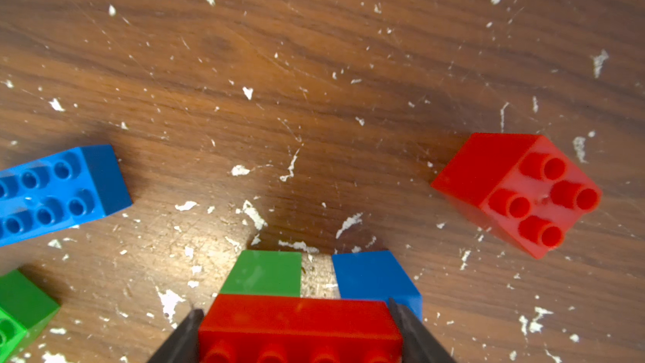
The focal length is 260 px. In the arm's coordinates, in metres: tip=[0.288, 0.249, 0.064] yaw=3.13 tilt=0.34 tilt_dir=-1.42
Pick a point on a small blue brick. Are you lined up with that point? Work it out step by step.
Small blue brick: at (371, 275)
Spot straight below the gripper: (291, 325)
Error right in the picture: about 0.034 m
Error up in the picture: about 0.007 m
Picture right, in the arm's axes = (cos(yaw), sin(yaw)) = (cos(3.13), sin(3.13)) = (-1.000, 0.012)
Picture up, in the arm's axes = (-sin(yaw), cos(yaw)) = (-0.012, -1.000)
Move = error right * picture right + error up * picture up = 0.034 * (-1.000, 0.012) + 0.007 * (-0.012, -1.000) = (-0.034, -0.007) m
Target = tip + move = (0.288, 0.249) + (-0.034, -0.007) = (0.254, 0.242) m
Length of the move = sqrt((-0.034)^2 + (-0.007)^2) = 0.035 m
Lined up (within 0.02 m)? 0.035 >= 0.02, so no
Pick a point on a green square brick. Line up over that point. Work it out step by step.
Green square brick: at (266, 272)
Spot straight below the gripper: (291, 325)
Error right in the picture: about -0.012 m
Error up in the picture: about 0.010 m
Picture right, in the arm's axes = (cos(yaw), sin(yaw)) = (cos(3.13), sin(3.13)) = (-1.000, 0.012)
Picture up, in the arm's axes = (-sin(yaw), cos(yaw)) = (-0.012, -1.000)
Move = error right * picture right + error up * picture up = -0.012 * (-1.000, 0.012) + 0.010 * (-0.012, -1.000) = (0.012, -0.010) m
Target = tip + move = (0.288, 0.249) + (0.012, -0.010) = (0.300, 0.239) m
Length of the move = sqrt(0.012^2 + (-0.010)^2) = 0.016 m
Lined up before the move (within 0.02 m)? 0.016 < 0.02, so yes
